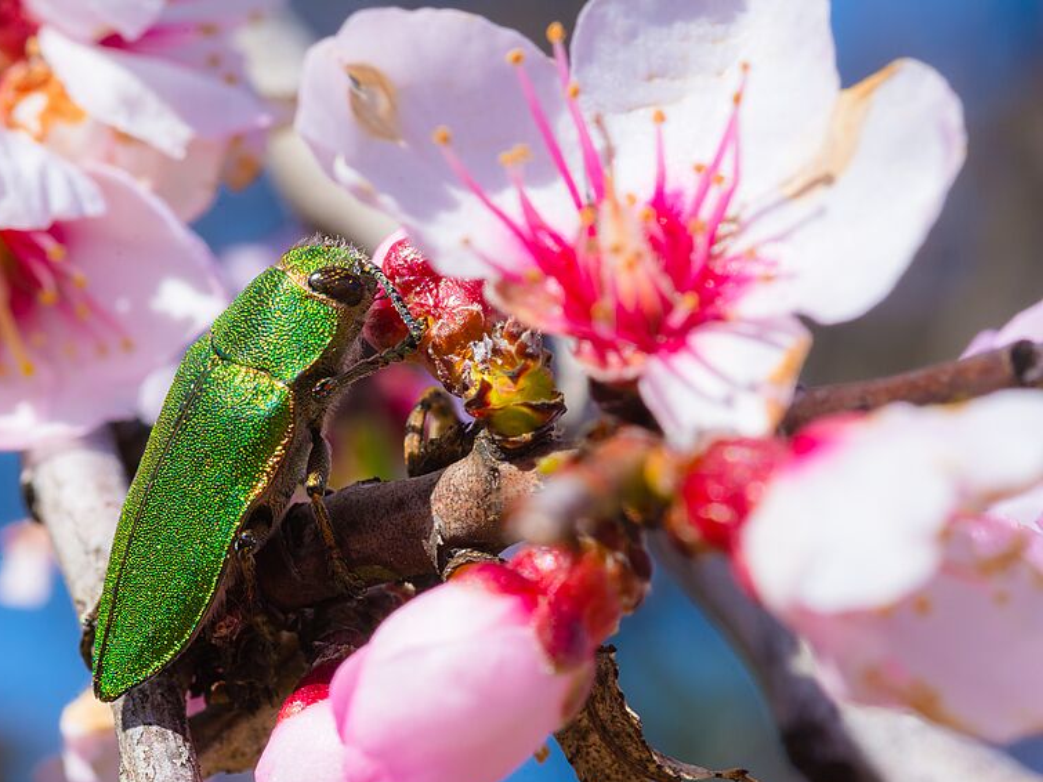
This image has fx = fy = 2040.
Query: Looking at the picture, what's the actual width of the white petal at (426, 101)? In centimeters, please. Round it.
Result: Somewhere near 1 cm.
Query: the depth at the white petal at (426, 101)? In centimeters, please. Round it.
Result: About 10 cm.
